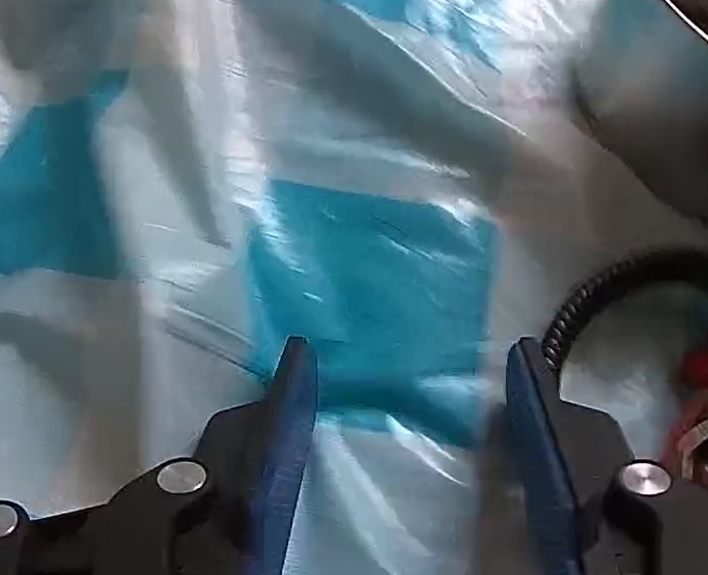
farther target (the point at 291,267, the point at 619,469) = The point at 291,267.
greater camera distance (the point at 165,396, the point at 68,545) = The point at 165,396.
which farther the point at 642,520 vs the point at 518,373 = The point at 518,373.
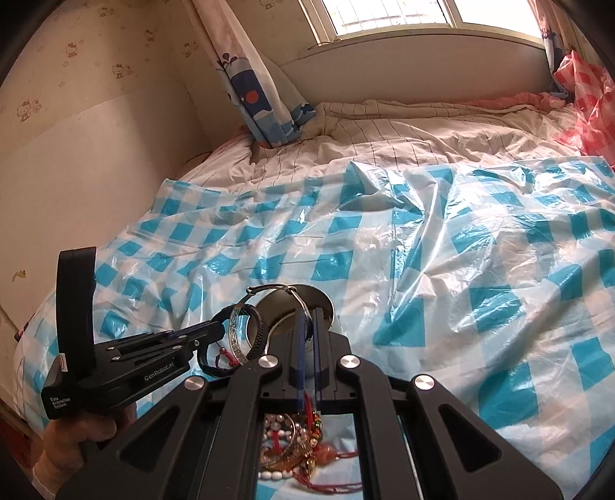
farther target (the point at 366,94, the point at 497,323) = The point at 366,94.
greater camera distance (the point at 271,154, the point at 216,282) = The point at 271,154.
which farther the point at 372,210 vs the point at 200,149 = The point at 200,149.
